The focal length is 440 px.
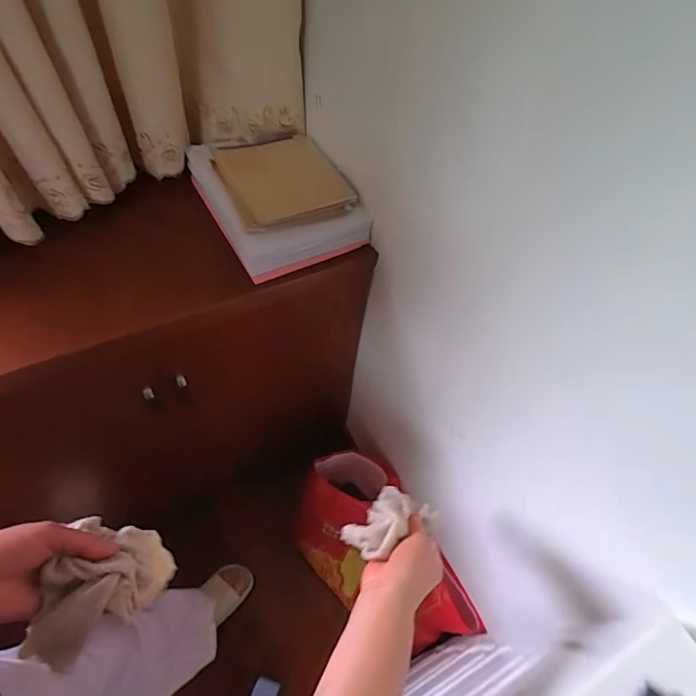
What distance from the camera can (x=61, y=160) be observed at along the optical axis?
606 mm

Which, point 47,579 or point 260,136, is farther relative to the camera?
point 260,136

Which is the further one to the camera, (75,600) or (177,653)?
(177,653)

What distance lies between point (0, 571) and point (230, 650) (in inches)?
33.94

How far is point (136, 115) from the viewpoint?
675 mm

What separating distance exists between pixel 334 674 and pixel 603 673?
246 mm

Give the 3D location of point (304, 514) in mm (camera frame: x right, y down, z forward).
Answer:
(-106, 402, 1051)

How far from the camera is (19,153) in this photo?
1.882ft

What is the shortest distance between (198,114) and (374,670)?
0.832 meters

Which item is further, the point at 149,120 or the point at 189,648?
the point at 189,648

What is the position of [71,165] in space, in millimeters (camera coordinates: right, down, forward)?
(-394, -260, 620)

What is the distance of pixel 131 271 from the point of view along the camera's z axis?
852mm

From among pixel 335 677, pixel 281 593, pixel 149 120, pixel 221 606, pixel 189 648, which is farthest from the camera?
pixel 281 593

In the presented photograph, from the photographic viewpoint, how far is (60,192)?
0.621 meters

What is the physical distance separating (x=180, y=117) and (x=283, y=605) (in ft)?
3.594

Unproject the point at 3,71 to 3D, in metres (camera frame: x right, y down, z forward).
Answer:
(-0.405, -0.325, 0.513)

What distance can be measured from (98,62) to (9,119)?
14.2 centimetres

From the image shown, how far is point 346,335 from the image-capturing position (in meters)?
0.896

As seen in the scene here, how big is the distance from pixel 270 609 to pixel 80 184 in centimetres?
101.8

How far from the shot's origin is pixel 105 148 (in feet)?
2.167

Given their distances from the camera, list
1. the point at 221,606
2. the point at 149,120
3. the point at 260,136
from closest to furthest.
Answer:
the point at 149,120 → the point at 260,136 → the point at 221,606

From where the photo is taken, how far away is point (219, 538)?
1.163 meters

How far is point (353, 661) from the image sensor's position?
0.361 m
